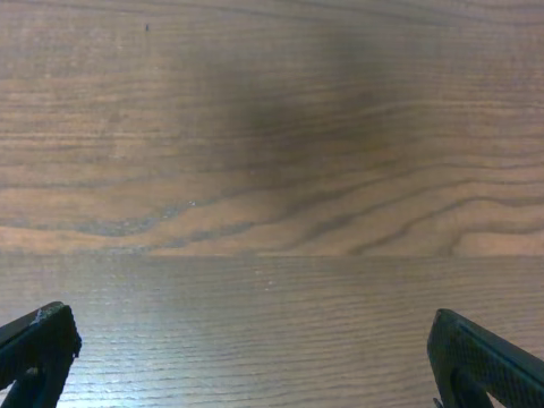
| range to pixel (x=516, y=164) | 30 centimeters |
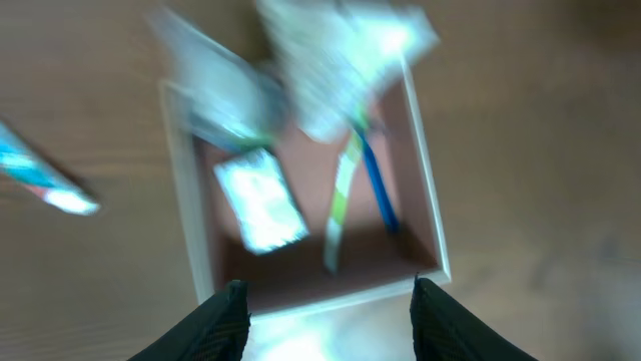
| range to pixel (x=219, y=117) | 22 centimeters |
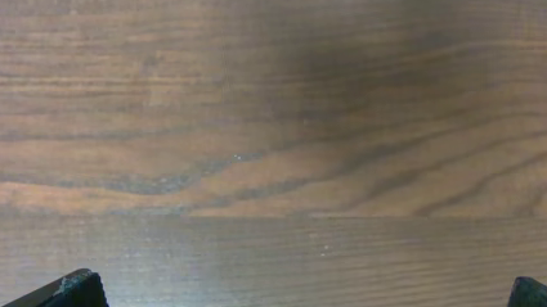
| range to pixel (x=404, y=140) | 27 centimeters |
